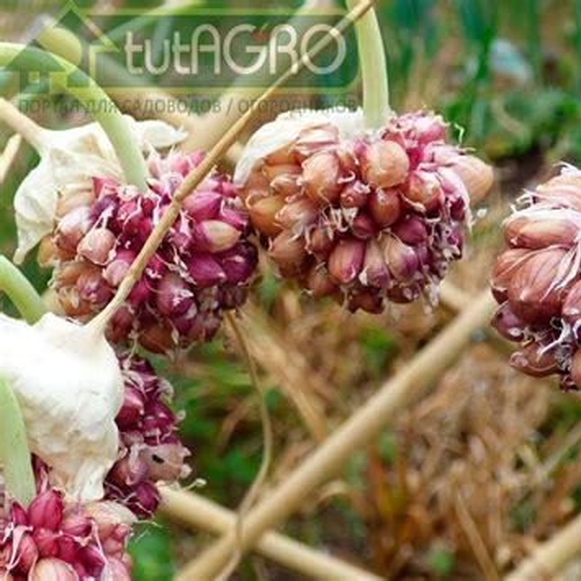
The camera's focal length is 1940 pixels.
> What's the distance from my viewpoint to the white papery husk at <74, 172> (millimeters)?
around 412 mm
